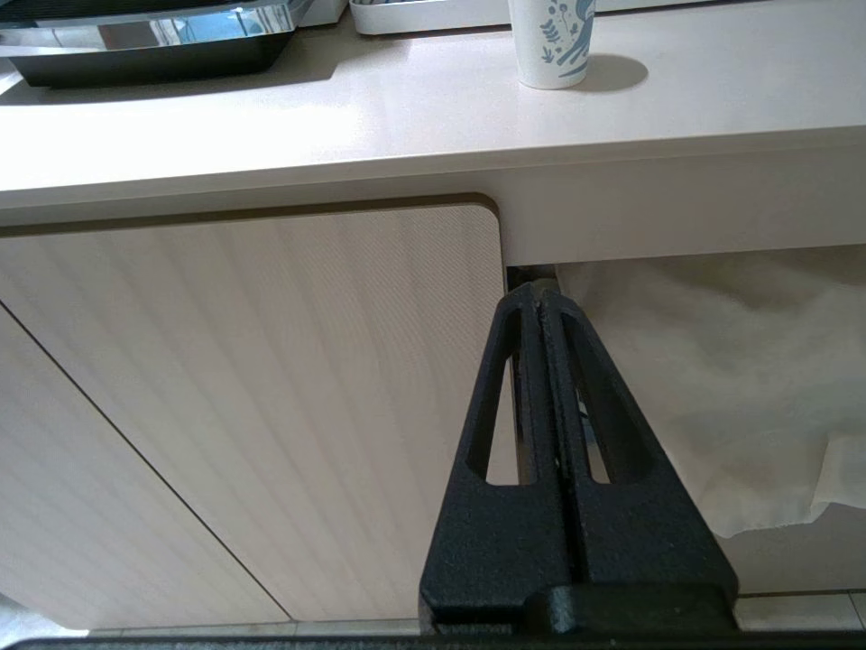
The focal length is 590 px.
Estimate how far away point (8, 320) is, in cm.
48.6
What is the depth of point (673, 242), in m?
0.449
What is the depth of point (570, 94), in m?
0.438
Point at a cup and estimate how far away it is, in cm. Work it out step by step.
Pixel: (540, 32)
Opposite edges: (515, 44), (589, 44)
Apparent size = 589 - 515 = 74 px
Real size ≈ 5.4 cm
Distance = focal length × real size / apparent size = 590 × 5.4 / 74 = 43.1 cm
